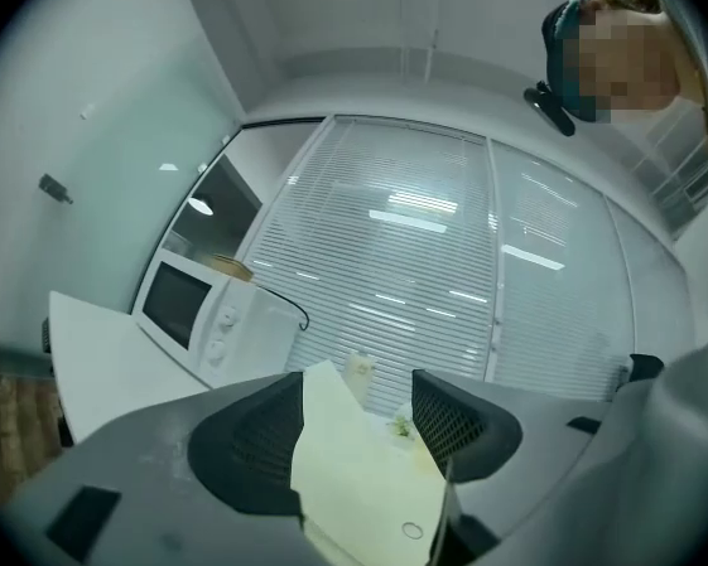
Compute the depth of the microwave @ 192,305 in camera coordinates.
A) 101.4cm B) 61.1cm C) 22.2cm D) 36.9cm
D) 36.9cm
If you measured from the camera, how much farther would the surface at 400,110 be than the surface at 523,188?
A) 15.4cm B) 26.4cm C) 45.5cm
B) 26.4cm
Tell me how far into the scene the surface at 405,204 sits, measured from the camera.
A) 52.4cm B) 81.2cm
B) 81.2cm
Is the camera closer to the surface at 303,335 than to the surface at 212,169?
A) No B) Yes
B) Yes
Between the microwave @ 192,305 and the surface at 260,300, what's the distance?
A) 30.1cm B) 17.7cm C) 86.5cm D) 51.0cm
B) 17.7cm
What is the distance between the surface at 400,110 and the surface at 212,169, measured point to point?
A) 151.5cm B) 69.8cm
A) 151.5cm
